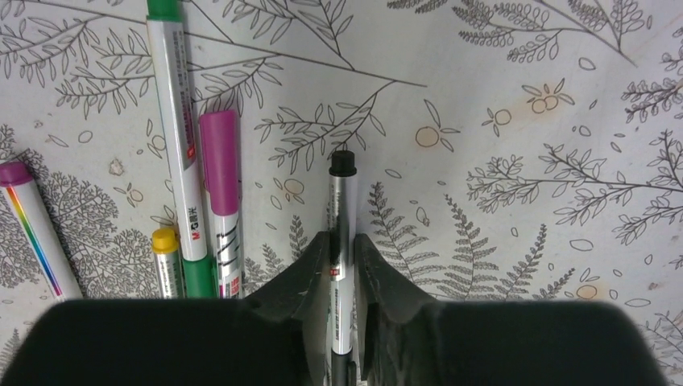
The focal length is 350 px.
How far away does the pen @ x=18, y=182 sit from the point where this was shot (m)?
About 0.140m
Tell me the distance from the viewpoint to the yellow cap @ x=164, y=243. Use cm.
About 14.8cm
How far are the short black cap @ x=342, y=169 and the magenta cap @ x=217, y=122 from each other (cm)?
About 4.8cm
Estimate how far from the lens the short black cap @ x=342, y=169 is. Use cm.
About 13.0cm
